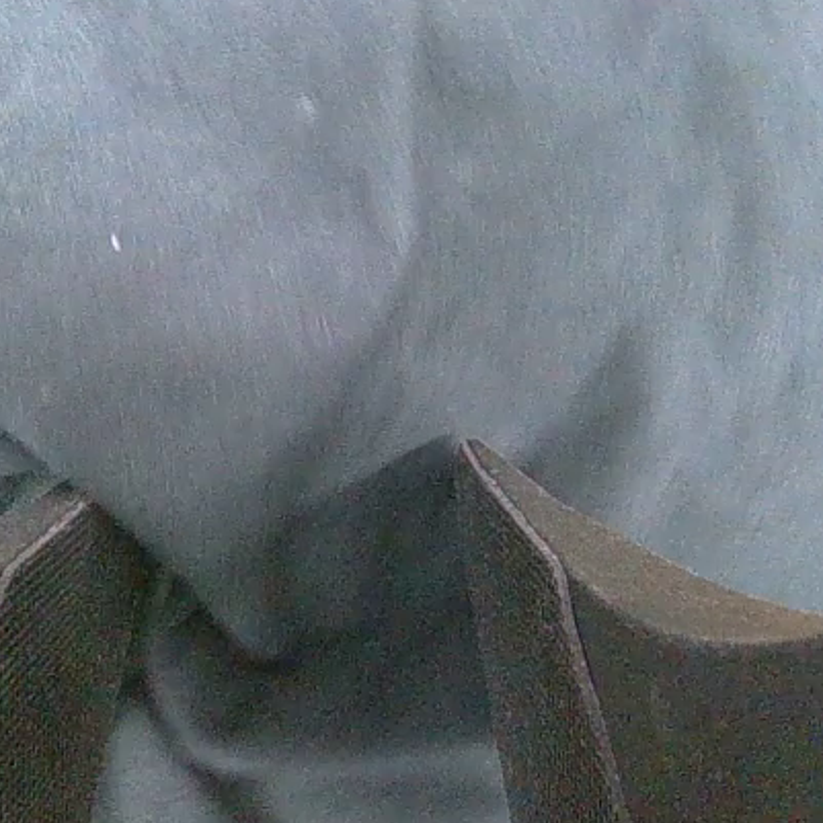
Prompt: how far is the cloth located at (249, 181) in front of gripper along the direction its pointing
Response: 29 millimeters.

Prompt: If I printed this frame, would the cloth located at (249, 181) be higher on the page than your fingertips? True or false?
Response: True.

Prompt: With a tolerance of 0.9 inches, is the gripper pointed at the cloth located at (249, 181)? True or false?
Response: False.

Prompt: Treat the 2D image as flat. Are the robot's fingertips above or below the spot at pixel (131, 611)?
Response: Above.

